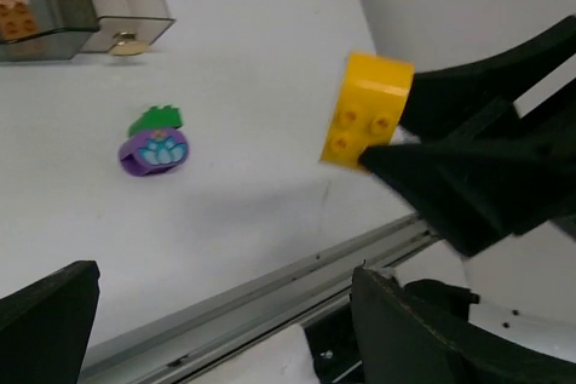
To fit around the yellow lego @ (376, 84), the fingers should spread 2.9 cm.
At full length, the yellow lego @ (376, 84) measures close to 5.4 cm.
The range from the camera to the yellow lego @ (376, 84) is 21.9 cm.
